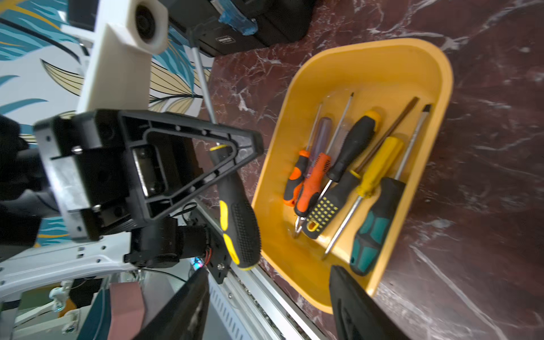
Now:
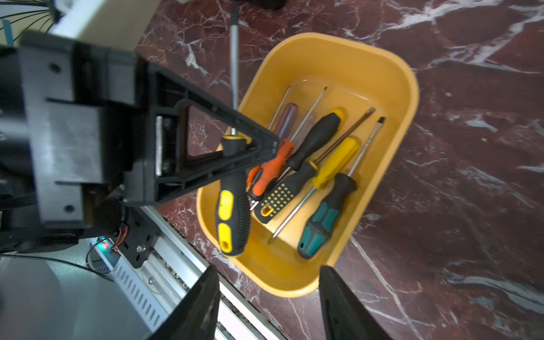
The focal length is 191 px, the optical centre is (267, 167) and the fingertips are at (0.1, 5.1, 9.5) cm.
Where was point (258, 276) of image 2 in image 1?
[307, 293]
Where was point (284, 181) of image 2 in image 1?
[326, 194]
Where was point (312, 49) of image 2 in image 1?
[331, 63]
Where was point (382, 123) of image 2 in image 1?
[428, 112]
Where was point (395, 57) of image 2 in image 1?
[416, 40]
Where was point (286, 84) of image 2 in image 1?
[318, 101]
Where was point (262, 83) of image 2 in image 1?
[291, 107]
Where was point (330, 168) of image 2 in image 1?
[373, 173]
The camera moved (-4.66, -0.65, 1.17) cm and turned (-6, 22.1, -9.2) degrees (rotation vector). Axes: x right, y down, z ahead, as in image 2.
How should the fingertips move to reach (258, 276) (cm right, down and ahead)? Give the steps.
Match in image 1: (307, 293)
Lens distortion: small
Without the rotation = (307, 293) rotated by (6, -22.1, 9.2) degrees = (214, 266)
Parallax in x = 214 − 258 = -44 px
Pixels from centre = 214 − 267 = -53 px
Depth = (focal length × move right − pixels from centre × move ahead) / parallax = (191 × (-4.66) − (-53) × 1.17) / (-44) = (-890.06 − (-62.01)) / (-44) = -828.05 / (-44) = 18.8 cm
Right of the camera ≈ -0.9 cm
Down from the camera ≈ 10.0 cm
From the fingertips = (right, down, depth) − fingertips = (-0.9, 10.0, 18.8) − (0.1, 5.1, 9.5) = (-1.0, 4.9, 9.3) cm
Would closing now pinch that exact spot? no
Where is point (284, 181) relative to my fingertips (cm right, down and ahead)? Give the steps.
Match in image 1: (326, 194)
Lens distortion: small
Without the rotation = (326, 194) rotated by (6, -22.1, 9.2) degrees = (247, 176)
Parallax in x = 247 − 284 = -37 px
Pixels from centre = 247 − 267 = -20 px
Depth = (focal length × move right − pixels from centre × move ahead) / parallax = (191 × (-4.66) − (-20) × 1.17) / (-37) = (-890.06 − (-23.4)) / (-37) = -866.66 / (-37) = 23.4 cm
Right of the camera = (x − centre x) × depth / focal length = (284 − 267) × 23.4 / 191 = 2.1 cm
Down from the camera = (y − centre y) × depth / focal length = (181 − 167) × 23.4 / 191 = 1.7 cm
From the fingertips = (right, down, depth) − fingertips = (2.1, 1.7, 23.4) − (0.1, 5.1, 9.5) = (2.0, -3.4, 13.9) cm
Would closing now pinch that exact spot? no
